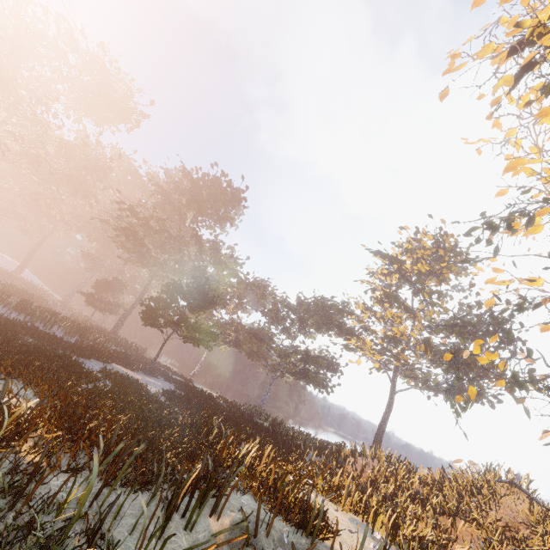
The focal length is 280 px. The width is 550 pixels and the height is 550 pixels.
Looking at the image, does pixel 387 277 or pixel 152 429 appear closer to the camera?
pixel 152 429

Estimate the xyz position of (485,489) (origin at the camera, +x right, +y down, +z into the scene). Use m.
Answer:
(10.86, 11.09, 14.22)

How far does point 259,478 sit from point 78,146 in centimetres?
4744

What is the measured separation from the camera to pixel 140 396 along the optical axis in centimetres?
1219

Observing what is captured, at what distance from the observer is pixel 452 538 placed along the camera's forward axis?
41.0 ft

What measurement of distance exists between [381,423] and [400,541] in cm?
2840

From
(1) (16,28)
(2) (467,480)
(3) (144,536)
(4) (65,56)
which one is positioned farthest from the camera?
(4) (65,56)

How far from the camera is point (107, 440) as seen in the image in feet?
21.9

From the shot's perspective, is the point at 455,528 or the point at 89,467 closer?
the point at 89,467

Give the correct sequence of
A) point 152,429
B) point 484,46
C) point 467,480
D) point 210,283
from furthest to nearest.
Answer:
point 210,283
point 467,480
point 484,46
point 152,429

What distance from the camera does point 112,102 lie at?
43.7 meters

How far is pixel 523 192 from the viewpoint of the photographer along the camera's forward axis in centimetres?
1365

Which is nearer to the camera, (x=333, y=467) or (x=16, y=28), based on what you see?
(x=333, y=467)

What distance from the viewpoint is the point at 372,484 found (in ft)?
51.0

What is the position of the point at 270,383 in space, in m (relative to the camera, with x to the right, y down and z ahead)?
(-0.67, 15.47, 39.12)

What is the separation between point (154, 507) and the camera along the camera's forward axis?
532 cm

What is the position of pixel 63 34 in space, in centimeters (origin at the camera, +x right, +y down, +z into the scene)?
(-2667, -3024, 3462)

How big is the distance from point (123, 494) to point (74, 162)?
46.4m

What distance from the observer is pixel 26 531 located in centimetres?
354

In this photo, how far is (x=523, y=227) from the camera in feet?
68.7

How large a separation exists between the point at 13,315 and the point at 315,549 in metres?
23.2

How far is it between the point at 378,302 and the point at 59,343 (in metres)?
39.4

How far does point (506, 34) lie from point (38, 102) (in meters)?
42.9
